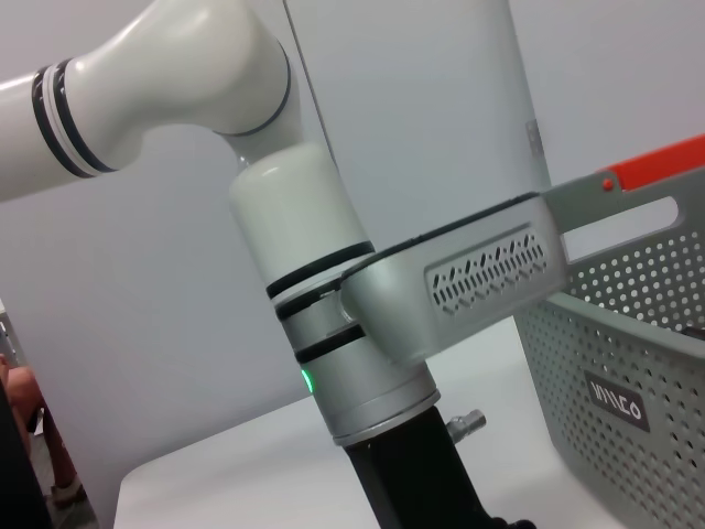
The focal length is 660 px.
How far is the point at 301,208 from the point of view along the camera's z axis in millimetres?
351

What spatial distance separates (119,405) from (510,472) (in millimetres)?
485

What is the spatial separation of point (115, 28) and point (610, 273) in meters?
0.575

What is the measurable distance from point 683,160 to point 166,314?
1.865ft

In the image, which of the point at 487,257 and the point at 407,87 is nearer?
the point at 487,257

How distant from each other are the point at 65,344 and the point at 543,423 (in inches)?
21.15

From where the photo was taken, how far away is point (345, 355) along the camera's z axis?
0.329 metres

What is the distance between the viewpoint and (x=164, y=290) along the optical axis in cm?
79.1

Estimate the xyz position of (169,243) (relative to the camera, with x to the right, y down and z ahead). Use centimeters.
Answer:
(-22.3, -2.9, 78.5)

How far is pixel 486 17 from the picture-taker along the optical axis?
0.818 meters

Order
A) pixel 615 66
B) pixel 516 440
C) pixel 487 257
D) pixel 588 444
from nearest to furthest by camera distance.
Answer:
pixel 487 257
pixel 588 444
pixel 516 440
pixel 615 66

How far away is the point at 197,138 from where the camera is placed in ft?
2.546

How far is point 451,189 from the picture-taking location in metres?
0.850

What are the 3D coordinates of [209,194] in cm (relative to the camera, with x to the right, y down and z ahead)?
(-17.7, -8.7, 78.8)

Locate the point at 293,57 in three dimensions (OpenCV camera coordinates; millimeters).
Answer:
(-77, -246, 784)

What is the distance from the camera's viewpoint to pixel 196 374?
0.810 meters

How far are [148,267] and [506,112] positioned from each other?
478 millimetres

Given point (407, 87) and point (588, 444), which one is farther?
point (407, 87)

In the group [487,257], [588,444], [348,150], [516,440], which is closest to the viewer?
[487,257]

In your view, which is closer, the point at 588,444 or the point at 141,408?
the point at 588,444

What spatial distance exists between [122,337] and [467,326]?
0.582 m

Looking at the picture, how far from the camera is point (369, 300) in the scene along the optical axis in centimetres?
30.5

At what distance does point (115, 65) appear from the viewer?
14.35 inches
